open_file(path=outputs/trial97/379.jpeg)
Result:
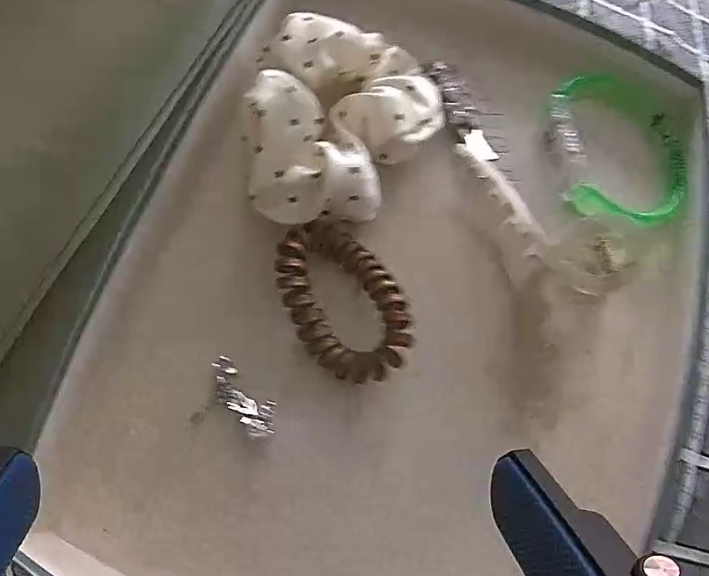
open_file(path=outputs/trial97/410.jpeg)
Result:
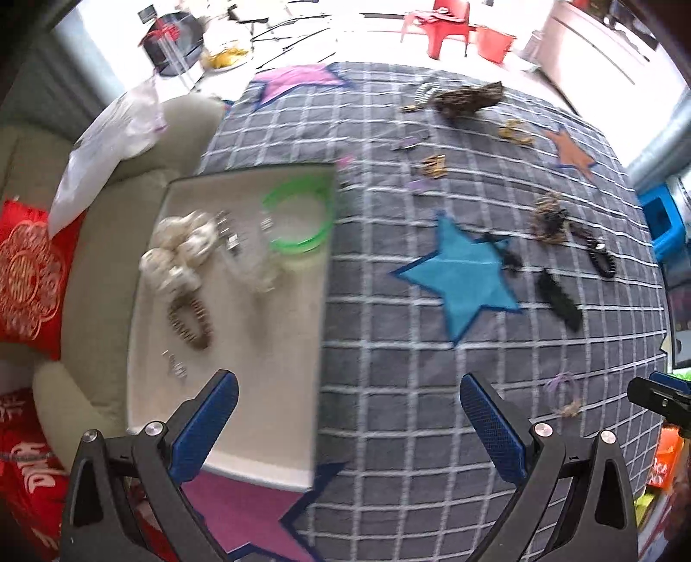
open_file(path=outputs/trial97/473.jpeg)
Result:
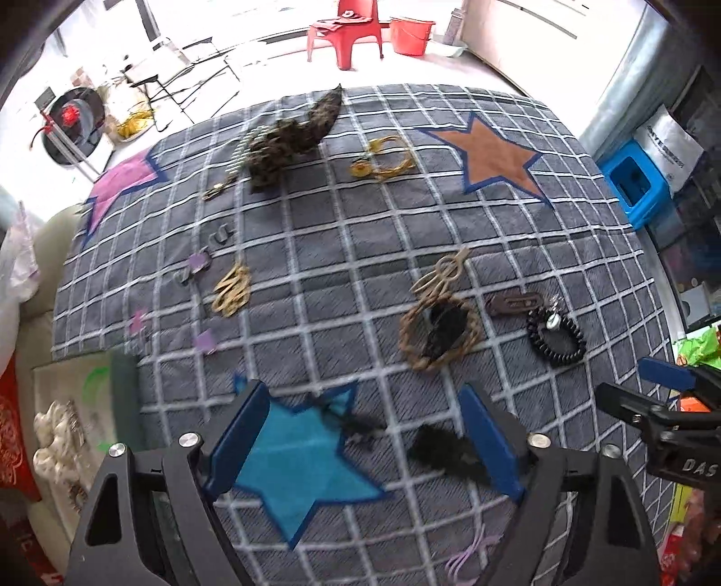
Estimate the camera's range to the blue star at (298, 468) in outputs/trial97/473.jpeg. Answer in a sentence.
Along the camera's viewing axis, the blue star at (298, 468) in outputs/trial97/473.jpeg is 16.1 cm out.
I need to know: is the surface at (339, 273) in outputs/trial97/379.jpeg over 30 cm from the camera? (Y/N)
N
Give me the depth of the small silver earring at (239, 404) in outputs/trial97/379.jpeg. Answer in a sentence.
From where the picture was taken, the small silver earring at (239, 404) in outputs/trial97/379.jpeg is about 18.8 cm away.
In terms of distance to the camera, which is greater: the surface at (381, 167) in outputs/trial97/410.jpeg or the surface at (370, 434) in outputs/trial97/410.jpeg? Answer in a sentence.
Checking the surface at (381, 167) in outputs/trial97/410.jpeg against the surface at (370, 434) in outputs/trial97/410.jpeg, the farther from the camera turns out to be the surface at (381, 167) in outputs/trial97/410.jpeg.
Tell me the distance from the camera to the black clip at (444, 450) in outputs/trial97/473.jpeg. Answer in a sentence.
The depth of the black clip at (444, 450) in outputs/trial97/473.jpeg is 16.0 cm.
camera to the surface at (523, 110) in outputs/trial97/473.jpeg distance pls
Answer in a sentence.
The surface at (523, 110) in outputs/trial97/473.jpeg lies at roughly 28.5 cm from the camera.
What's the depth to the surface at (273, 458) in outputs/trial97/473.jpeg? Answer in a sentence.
Along the camera's viewing axis, the surface at (273, 458) in outputs/trial97/473.jpeg is 16.2 cm out.
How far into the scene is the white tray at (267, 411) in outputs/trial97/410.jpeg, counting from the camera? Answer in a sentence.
The distance from the camera to the white tray at (267, 411) in outputs/trial97/410.jpeg is 21.5 cm.
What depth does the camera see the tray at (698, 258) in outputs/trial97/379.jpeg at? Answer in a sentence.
The camera sees the tray at (698, 258) in outputs/trial97/379.jpeg at a depth of 19.3 cm.
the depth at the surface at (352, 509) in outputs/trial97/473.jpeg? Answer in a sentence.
The z-distance from the camera to the surface at (352, 509) in outputs/trial97/473.jpeg is 15.2 cm.
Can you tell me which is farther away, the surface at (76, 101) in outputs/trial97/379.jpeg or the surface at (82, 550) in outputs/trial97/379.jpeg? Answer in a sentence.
Seen from the camera, of the surface at (76, 101) in outputs/trial97/379.jpeg and the surface at (82, 550) in outputs/trial97/379.jpeg the further one is the surface at (76, 101) in outputs/trial97/379.jpeg.
